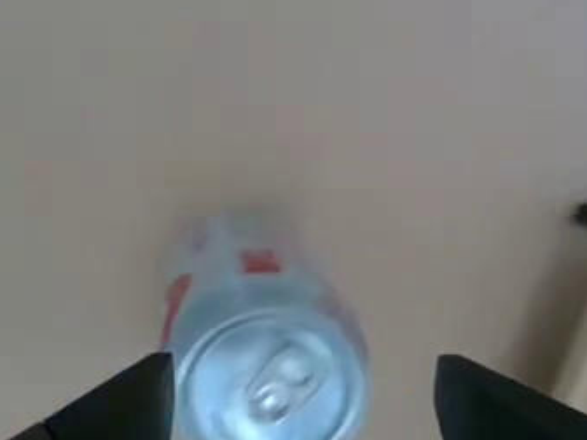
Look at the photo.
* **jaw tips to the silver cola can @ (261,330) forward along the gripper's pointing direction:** 4 centimetres
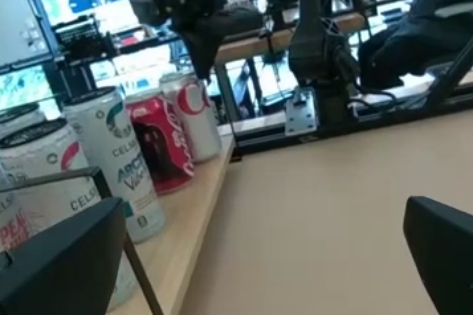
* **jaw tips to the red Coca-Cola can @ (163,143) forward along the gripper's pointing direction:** 38 centimetres
